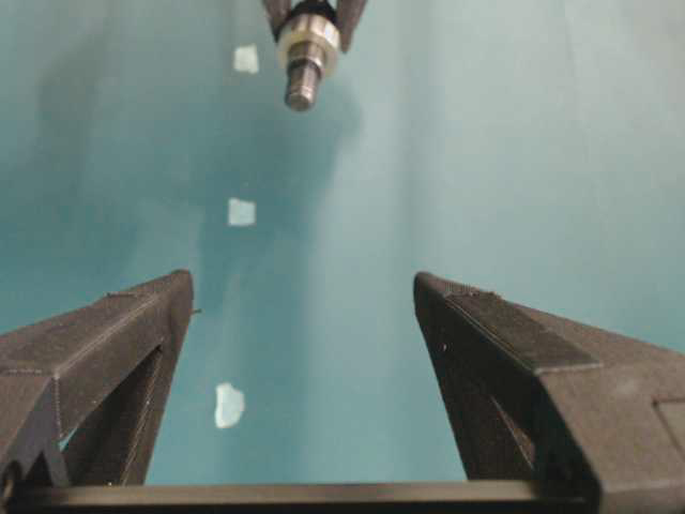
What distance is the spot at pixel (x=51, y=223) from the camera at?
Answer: approximately 30.3 cm
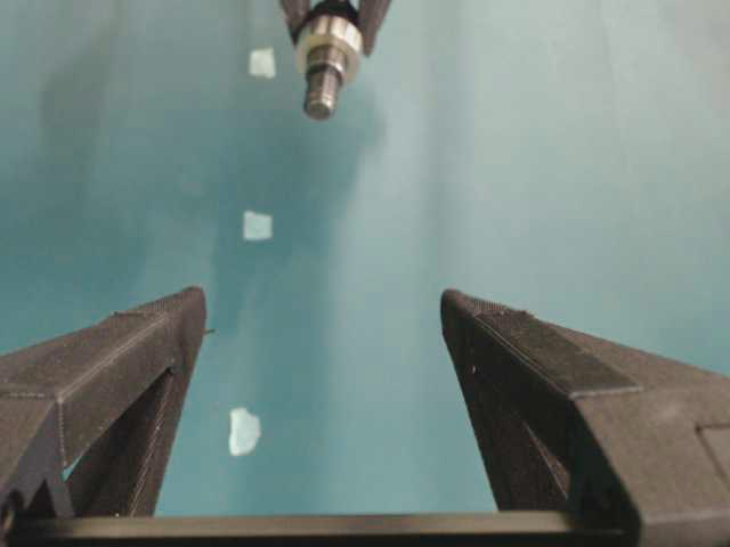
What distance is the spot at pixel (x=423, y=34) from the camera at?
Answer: approximately 37.7 cm
